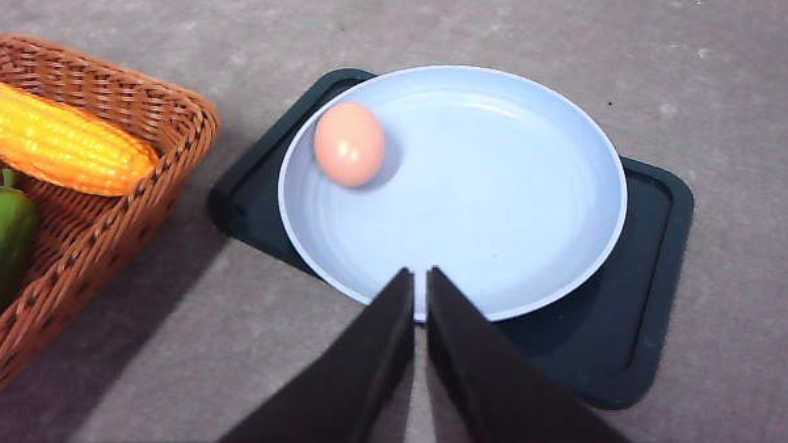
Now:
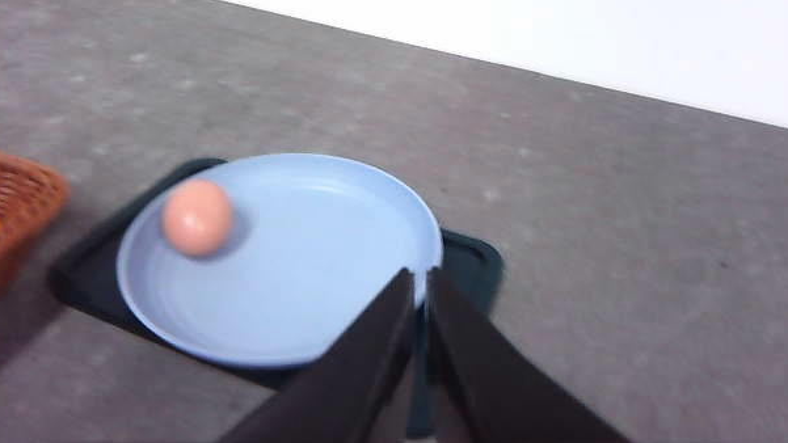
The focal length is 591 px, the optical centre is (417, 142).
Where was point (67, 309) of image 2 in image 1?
[231, 241]
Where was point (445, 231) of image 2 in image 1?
[621, 158]
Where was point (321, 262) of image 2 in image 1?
[484, 195]
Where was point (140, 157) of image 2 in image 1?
[279, 68]
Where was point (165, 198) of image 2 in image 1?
[315, 122]
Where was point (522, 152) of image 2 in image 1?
[701, 53]
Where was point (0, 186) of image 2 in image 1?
[150, 112]
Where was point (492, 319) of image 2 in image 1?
[683, 265]
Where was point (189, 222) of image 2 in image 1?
[342, 150]
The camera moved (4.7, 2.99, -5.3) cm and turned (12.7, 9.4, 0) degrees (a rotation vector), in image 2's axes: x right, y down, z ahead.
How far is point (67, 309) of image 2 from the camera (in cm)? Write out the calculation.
In image 1: (231, 241)
Lens distortion: small
Corrected for the turn = (231, 241) rotated by (-12.7, -9.4, 0) degrees = (100, 396)
Disparity in y = 396 − 309 = 87 px
Pixels from centre = 396 − 142 = 254 px
Depth = (focal length × move down − pixels from centre × move ahead) / disparity = (591 × 2.99 − 254 × (-5.3)) / 87 = (1767.09 − (-1346.2)) / 87 = 3113.29 / 87 = 35.8 cm
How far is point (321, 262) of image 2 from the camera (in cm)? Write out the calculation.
In image 1: (484, 195)
Lens distortion: small
Corrected for the turn = (484, 195) rotated by (-12.7, -9.4, 0) degrees = (387, 332)
Disparity in y = 332 − 262 = 70 px
Pixels from centre = 332 − 142 = 190 px
Depth = (focal length × move down − pixels from centre × move ahead) / disparity = (591 × 2.99 − 190 × (-5.3)) / 70 = (1767.09 − (-1007)) / 70 = 2774.09 / 70 = 39.6 cm
